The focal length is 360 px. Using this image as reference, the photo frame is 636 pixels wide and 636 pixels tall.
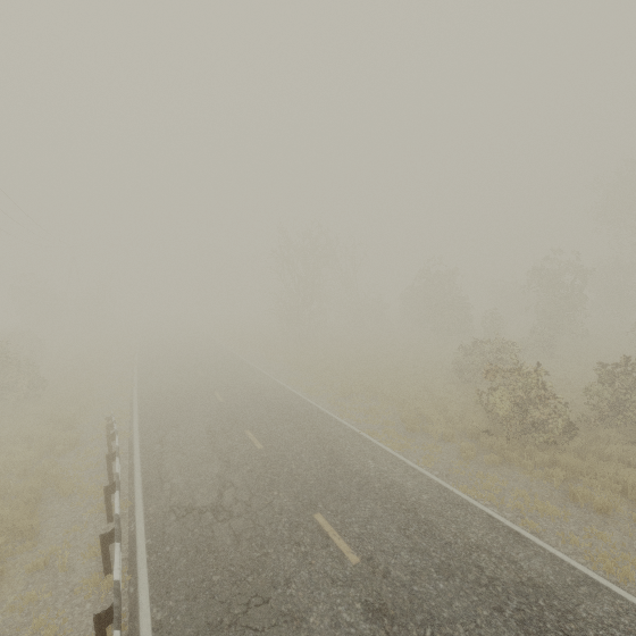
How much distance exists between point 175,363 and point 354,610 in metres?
23.3

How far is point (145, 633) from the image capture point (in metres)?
5.90

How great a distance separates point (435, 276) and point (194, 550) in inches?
1275

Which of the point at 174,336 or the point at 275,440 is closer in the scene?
the point at 275,440

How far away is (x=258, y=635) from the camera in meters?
5.63

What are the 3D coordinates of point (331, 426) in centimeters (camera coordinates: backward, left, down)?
(-1386, -53, 421)

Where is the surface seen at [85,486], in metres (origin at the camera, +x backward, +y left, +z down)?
(-10.76, 6.71, 4.93)

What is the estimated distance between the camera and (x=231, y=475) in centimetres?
1051

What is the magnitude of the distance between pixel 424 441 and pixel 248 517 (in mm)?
6793

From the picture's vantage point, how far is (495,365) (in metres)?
11.6

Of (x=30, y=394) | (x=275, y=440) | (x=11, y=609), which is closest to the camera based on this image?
(x=11, y=609)

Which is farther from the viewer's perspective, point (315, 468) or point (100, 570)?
point (315, 468)

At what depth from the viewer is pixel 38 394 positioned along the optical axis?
19.3m

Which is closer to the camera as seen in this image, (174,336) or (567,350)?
(567,350)

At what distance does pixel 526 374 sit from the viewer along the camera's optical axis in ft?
38.7

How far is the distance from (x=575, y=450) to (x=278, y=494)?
976cm

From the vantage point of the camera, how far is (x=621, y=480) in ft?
30.6

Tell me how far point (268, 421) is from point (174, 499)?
5.23 meters

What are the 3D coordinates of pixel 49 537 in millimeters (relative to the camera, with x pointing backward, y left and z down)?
(-8693, 6269, 5178)

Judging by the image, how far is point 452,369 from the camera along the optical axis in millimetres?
20303

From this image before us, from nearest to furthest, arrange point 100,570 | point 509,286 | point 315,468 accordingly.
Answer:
1. point 100,570
2. point 315,468
3. point 509,286

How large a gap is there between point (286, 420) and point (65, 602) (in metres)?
8.52
